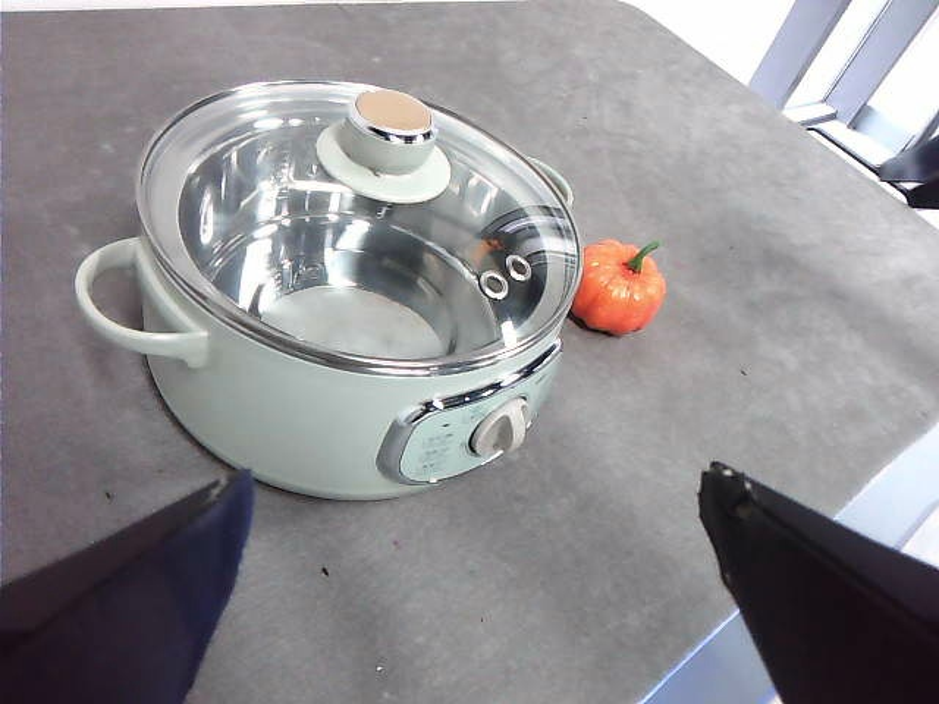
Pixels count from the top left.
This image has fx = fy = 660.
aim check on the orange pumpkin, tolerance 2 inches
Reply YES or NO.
NO.
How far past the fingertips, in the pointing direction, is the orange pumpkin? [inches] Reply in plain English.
About 15.6 inches along the axis.
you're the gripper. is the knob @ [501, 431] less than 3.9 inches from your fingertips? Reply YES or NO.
NO.
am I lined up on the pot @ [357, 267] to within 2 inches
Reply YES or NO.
NO.
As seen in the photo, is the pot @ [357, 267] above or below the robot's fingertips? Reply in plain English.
In the photo, the pot @ [357, 267] is above the robot's fingertips.
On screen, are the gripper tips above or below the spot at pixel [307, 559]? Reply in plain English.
In the photo, the gripper tips are above the spot at pixel [307, 559].
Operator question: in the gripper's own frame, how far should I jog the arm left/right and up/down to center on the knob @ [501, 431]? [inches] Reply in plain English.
Move the gripper 0.4 inches right and 3.6 inches down.
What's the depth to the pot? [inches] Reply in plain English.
The pot sits about 19.4 inches away.
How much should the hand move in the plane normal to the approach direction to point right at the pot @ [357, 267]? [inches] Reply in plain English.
Aligning the claw with the pot @ [357, 267] in the gripper's frame takes 3.6 inches left and 1.6 inches down.
